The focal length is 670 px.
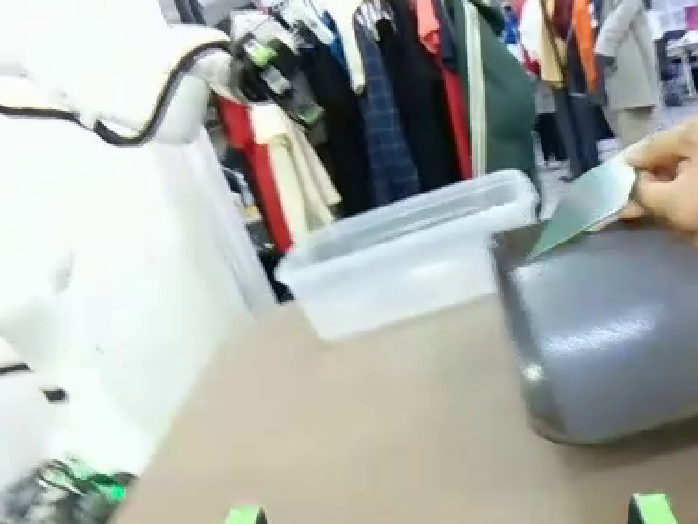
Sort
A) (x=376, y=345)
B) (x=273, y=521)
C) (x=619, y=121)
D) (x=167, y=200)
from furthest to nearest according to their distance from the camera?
(x=619, y=121), (x=167, y=200), (x=376, y=345), (x=273, y=521)

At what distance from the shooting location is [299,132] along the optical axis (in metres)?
2.044

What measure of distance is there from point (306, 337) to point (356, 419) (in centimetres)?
27.9

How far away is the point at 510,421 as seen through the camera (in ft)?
1.675

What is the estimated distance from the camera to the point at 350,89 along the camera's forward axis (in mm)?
1996

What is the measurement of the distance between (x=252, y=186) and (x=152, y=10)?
752mm

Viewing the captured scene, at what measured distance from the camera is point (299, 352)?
33.02 inches

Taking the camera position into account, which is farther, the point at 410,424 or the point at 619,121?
the point at 619,121

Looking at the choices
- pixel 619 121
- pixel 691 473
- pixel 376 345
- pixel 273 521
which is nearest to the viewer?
pixel 691 473

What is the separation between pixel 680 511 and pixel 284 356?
1.889ft

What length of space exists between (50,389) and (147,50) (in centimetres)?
51.6

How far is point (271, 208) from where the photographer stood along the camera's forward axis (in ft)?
7.312

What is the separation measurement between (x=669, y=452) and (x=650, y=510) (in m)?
0.308

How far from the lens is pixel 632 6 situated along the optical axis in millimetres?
2865

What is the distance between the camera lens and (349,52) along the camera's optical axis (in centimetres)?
192.0

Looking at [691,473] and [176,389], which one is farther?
[176,389]

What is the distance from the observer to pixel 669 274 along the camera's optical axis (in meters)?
0.529

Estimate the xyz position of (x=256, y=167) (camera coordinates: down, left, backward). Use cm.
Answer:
(-31.5, 31.0, -220.3)

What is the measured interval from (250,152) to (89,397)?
4.397 ft

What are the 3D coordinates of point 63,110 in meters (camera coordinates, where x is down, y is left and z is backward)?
(-0.238, 0.441, -0.953)

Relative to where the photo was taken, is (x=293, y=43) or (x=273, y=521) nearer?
(x=273, y=521)

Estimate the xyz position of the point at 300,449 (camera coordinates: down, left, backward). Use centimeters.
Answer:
(16.9, 4.6, -59.5)

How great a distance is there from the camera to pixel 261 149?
212.0cm
